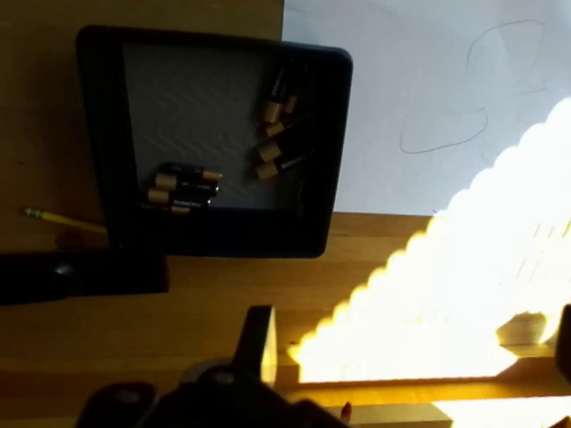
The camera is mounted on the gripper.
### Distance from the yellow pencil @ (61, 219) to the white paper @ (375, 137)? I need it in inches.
10.6 inches.

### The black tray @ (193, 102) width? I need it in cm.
17.4 centimetres.

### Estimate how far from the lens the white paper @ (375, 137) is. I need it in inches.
16.9 inches.

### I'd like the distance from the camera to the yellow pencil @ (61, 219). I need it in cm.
44.3 centimetres.

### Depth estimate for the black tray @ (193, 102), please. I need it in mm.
389 millimetres.

